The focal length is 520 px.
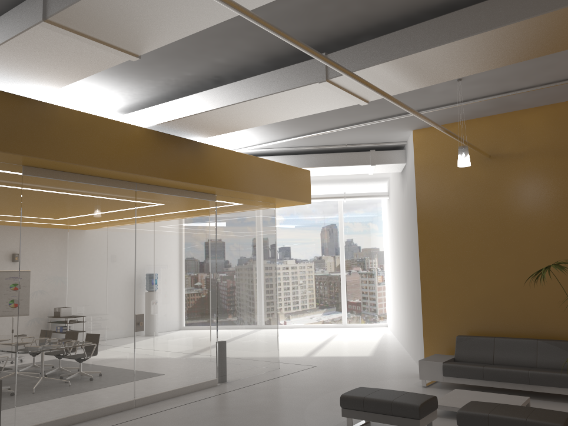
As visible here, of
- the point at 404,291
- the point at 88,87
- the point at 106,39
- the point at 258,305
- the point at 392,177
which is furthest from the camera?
the point at 392,177

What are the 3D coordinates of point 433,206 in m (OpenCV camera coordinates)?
(2.73, -0.12, 9.51)

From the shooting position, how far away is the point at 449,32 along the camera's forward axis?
16.5ft

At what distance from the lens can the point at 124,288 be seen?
7550 millimetres

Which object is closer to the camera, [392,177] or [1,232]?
[1,232]

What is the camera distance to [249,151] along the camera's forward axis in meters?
11.1

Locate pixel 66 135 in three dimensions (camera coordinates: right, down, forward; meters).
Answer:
(-2.69, -0.95, 6.47)

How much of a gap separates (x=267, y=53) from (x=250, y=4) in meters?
1.94

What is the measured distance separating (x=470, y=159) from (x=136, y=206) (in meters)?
5.72

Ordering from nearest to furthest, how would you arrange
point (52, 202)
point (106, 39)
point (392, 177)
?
point (106, 39)
point (52, 202)
point (392, 177)

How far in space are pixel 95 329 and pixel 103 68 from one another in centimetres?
353

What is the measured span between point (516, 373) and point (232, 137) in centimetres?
633

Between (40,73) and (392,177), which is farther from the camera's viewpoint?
(392,177)

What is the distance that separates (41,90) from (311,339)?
413 inches

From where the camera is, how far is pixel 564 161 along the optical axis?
326 inches

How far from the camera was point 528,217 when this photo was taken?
336 inches

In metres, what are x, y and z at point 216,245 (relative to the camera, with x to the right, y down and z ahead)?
(-1.17, 0.57, 9.15)

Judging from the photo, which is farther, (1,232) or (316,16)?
(1,232)

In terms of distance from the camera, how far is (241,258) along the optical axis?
9.63 metres

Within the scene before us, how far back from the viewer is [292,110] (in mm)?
6940

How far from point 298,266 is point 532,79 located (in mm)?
11590

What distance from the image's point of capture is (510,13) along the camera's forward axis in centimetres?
472

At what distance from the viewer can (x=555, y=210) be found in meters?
8.31
